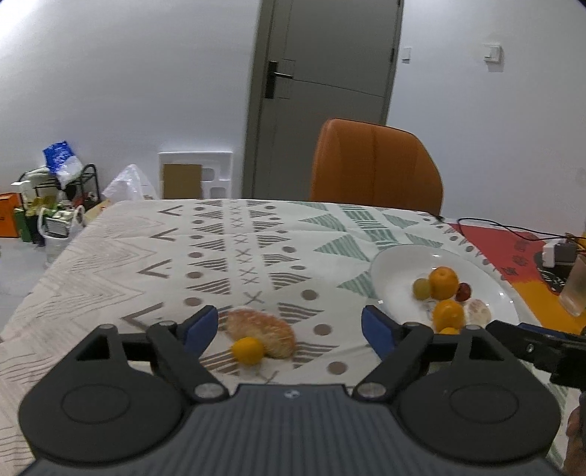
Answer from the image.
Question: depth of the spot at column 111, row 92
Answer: 1.25 meters

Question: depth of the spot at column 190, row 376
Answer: 0.06 meters

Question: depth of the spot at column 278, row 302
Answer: 0.29 meters

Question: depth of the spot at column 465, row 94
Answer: 0.95 meters

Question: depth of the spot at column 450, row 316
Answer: 0.25 meters

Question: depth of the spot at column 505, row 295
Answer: 0.28 meters

